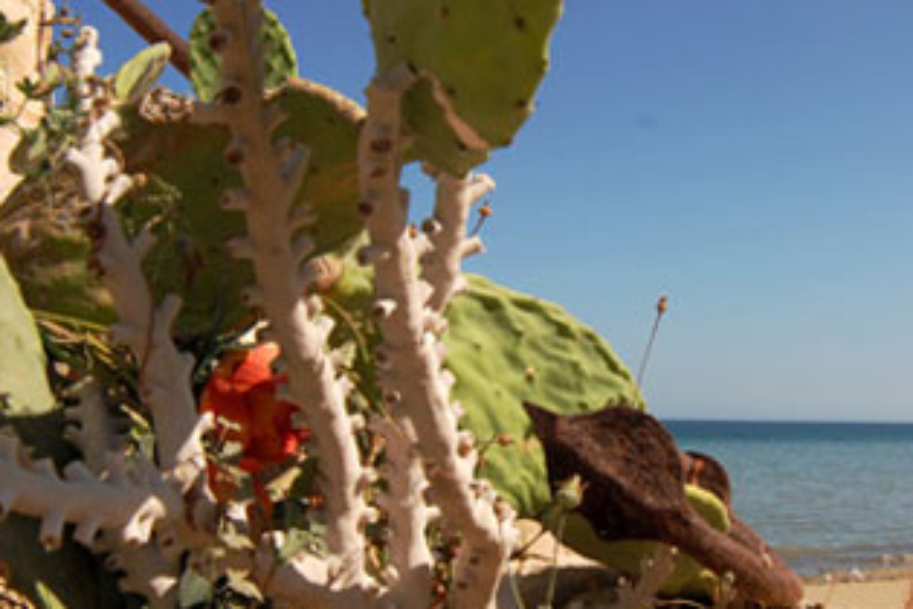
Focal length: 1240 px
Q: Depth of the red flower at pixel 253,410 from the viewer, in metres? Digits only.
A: 0.778
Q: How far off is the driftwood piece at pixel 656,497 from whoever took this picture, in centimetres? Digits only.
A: 77.7
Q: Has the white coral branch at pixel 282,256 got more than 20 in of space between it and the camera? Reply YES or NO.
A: YES.
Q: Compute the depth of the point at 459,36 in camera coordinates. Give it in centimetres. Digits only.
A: 60.3
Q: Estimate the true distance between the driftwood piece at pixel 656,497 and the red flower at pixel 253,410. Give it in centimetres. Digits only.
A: 25.8
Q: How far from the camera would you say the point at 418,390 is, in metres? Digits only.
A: 0.710
